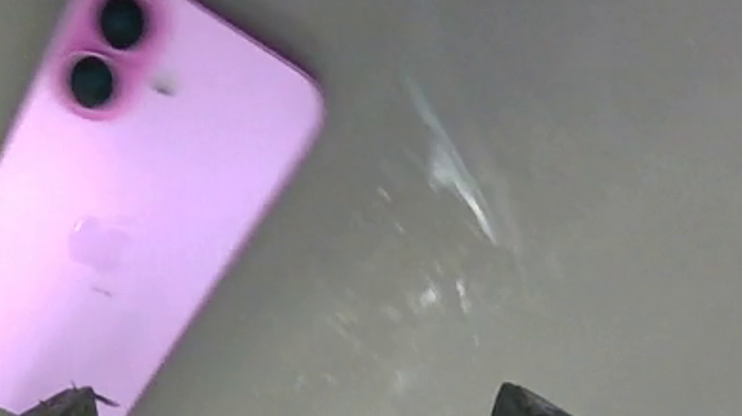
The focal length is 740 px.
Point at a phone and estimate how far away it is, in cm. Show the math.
Position in the image: (161, 129)
Endpoints: (0, 154), (225, 266)
Size in the image = sqrt((225 - 0)^2 + (266 - 154)^2) = 251 px
Real size ≈ 7.0 cm
Distance = focal length * real size / size in the image = 740 * 7.0 / 251 = 20.6 cm
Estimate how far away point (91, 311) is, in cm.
23.0
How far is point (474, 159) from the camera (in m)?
0.214
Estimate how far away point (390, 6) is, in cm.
19.3
